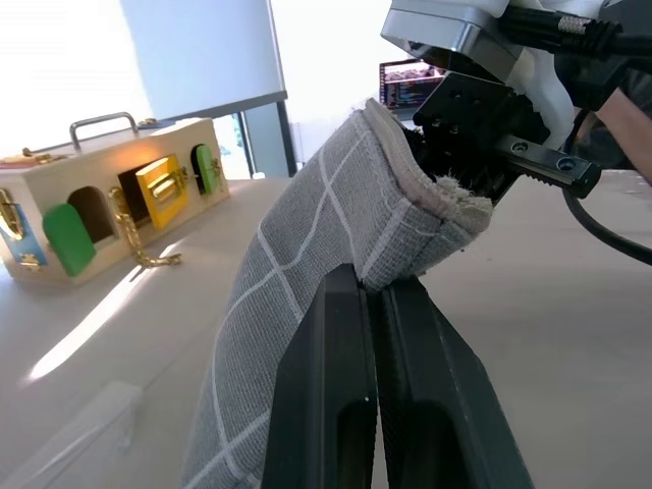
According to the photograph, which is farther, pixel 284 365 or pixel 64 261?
pixel 64 261

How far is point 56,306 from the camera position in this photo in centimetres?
39.9

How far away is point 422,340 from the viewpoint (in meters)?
0.07

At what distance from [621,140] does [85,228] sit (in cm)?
92.7

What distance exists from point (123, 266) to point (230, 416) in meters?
0.41

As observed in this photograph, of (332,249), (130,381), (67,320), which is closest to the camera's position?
(332,249)

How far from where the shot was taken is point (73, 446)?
236 millimetres

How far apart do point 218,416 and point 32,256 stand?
438mm

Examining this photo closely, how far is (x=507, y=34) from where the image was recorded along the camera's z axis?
5.45 inches

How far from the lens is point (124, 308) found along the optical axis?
14.84 inches

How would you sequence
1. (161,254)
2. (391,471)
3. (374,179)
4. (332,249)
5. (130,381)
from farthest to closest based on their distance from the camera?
(161,254)
(130,381)
(332,249)
(374,179)
(391,471)

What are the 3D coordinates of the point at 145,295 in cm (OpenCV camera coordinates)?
(-17.7, 4.6, 39.2)

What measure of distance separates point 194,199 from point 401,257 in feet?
1.78

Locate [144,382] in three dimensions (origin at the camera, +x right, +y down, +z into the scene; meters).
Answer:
(-0.127, 0.093, 0.280)

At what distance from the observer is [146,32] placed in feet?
2.84

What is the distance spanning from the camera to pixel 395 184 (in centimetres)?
8.0

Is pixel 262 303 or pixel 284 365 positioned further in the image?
pixel 262 303

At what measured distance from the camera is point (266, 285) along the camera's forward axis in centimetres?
12.3

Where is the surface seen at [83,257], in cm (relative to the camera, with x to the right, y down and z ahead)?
(-25.8, 0.9, 42.4)

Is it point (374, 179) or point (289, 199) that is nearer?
point (374, 179)

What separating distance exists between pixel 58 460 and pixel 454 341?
10.19 inches

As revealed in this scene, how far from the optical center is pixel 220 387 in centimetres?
11.0
